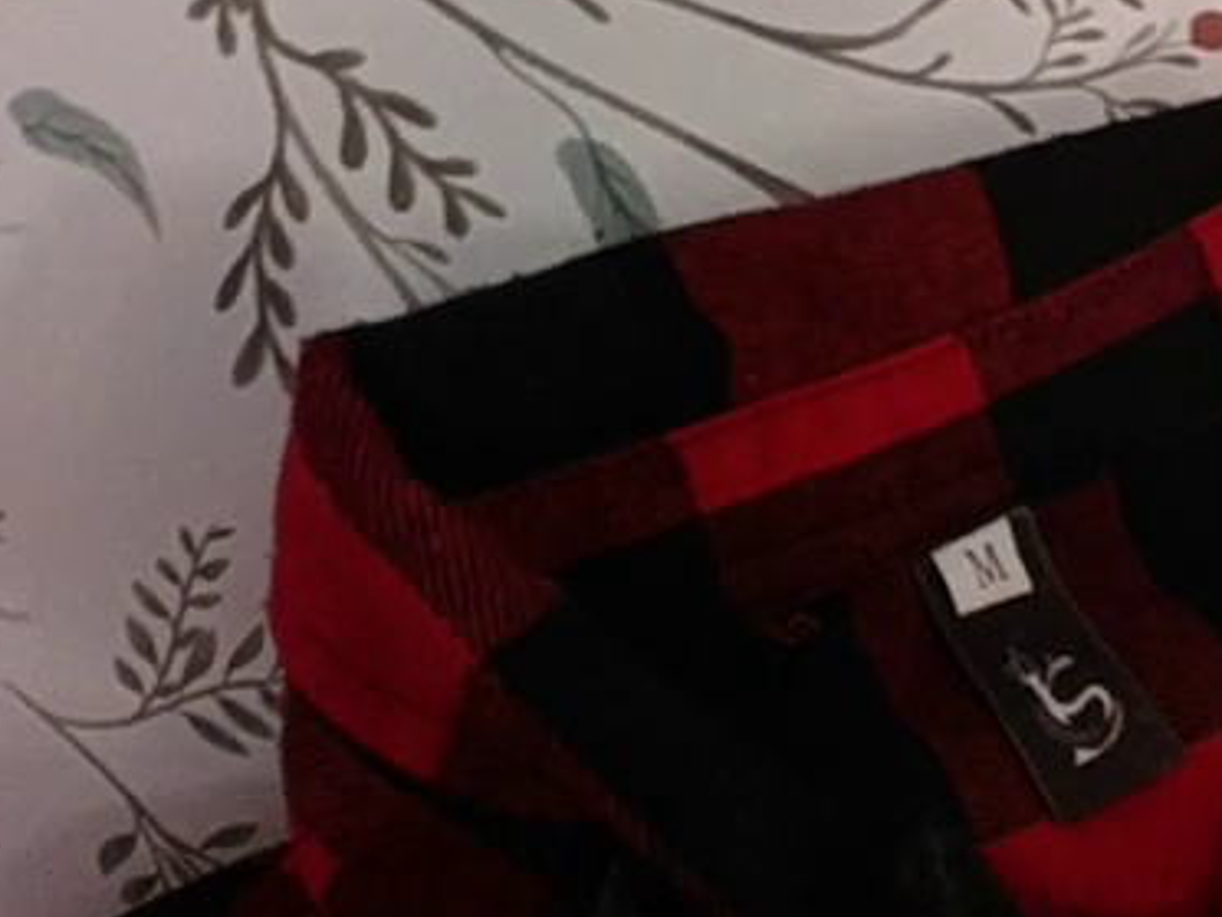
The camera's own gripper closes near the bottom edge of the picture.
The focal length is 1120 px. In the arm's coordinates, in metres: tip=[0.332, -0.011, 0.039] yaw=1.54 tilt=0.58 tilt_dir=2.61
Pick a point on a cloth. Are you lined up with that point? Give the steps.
Cloth: at (668, 823)
Spot straight below the gripper: (781, 874)
Offset right in the picture ≈ -0.012 m
Offset up in the picture ≈ 0.011 m
Picture right, in the arm's axes = (cos(yaw), sin(yaw)) = (cos(1.54), sin(1.54)) = (0.031, 1.000)
Picture up, in the arm's axes = (-sin(yaw), cos(yaw)) = (-1.000, 0.031)
Move = offset right · picture right + offset up · picture up = -0.012 · (0.031, 1.000) + 0.011 · (-1.000, 0.031) = (-0.011, -0.012) m
New position = tip + move = (0.332, -0.011) + (-0.011, -0.012) = (0.321, -0.023) m
Distance to move = √((-0.011)² + (-0.012)²) = 0.016 m
Lined up (within 0.02 m)? 0.016 < 0.02, so yes
